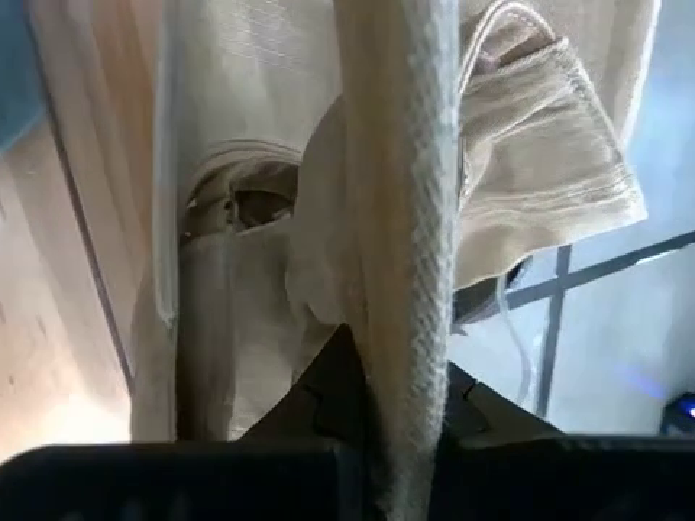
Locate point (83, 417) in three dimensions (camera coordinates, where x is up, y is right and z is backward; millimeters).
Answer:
(-80, -135, -233)

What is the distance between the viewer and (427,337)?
0.069 m

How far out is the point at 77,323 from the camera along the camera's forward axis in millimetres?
217

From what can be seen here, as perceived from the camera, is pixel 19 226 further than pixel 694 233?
No

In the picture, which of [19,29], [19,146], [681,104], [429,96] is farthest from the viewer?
[681,104]

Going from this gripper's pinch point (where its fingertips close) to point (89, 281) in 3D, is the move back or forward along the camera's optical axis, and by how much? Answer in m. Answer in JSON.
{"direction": "forward", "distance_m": 0.105}

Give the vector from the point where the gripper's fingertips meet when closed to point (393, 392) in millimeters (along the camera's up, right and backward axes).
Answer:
(-1, 0, 39)

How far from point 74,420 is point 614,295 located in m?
2.219

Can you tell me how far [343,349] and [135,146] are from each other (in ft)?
0.540

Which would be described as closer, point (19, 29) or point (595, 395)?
point (19, 29)

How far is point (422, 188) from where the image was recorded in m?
0.066

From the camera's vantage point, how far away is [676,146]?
1.899m

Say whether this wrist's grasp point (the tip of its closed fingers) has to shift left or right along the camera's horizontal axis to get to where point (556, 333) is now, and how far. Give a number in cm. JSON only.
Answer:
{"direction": "right", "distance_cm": 84.5}

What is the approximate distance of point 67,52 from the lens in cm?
18.2

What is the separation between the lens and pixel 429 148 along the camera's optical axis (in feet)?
0.212

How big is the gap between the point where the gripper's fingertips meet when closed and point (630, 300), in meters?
2.374

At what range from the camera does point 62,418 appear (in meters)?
0.228

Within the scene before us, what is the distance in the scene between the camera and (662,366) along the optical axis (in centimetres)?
248.2

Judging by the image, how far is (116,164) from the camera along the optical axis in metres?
0.204

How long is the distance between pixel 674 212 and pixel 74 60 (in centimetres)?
239.2

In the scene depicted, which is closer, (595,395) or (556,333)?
(556,333)

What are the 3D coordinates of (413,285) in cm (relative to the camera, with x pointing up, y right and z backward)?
(-0.4, 0.9, -6.8)

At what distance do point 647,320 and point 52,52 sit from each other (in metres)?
2.602

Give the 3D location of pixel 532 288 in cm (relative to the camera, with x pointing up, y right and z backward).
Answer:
(-10.6, 69.0, -177.8)

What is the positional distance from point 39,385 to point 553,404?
7.493 feet

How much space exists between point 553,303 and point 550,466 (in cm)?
200.0

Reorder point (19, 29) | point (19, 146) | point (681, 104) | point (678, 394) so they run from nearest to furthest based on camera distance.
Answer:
point (19, 29) < point (19, 146) < point (681, 104) < point (678, 394)
